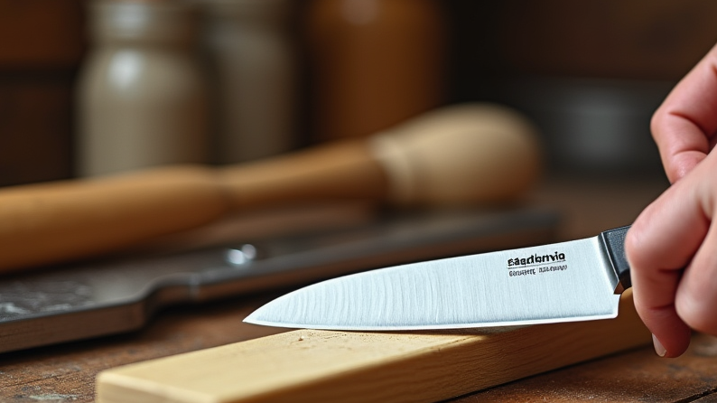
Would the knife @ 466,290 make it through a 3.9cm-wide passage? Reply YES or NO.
YES
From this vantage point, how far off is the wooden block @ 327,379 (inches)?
I'd say 19.6in.
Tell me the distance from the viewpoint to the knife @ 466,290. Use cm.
Looks like 54.5cm.
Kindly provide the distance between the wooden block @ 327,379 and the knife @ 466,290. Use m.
Roughly 0.067m in a straight line.
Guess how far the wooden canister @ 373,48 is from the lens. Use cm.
Around 93.0cm.
